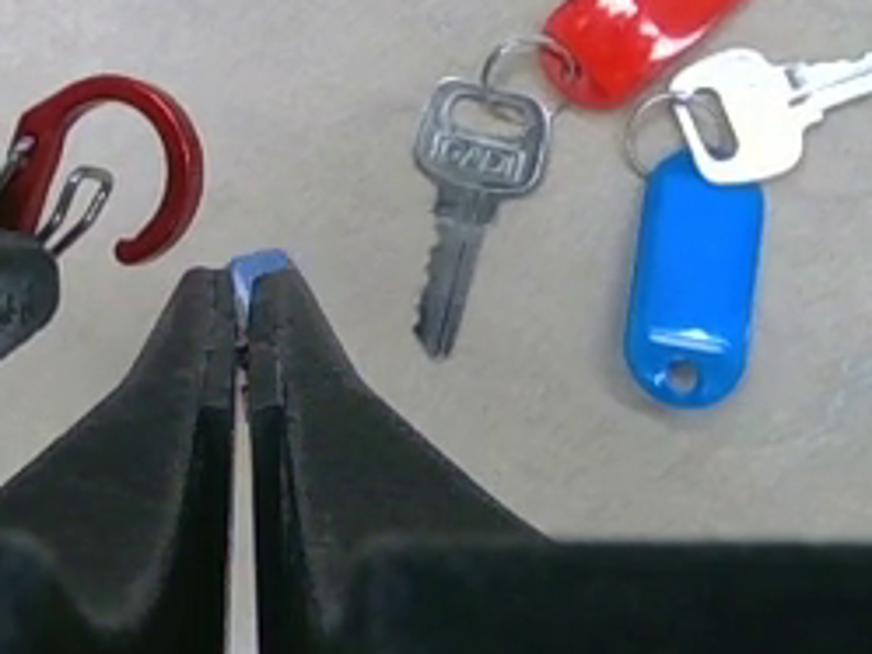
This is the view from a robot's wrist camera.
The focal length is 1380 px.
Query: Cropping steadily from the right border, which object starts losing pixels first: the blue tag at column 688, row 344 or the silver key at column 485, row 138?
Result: The blue tag
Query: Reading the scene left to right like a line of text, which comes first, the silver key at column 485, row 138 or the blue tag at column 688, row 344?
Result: The silver key
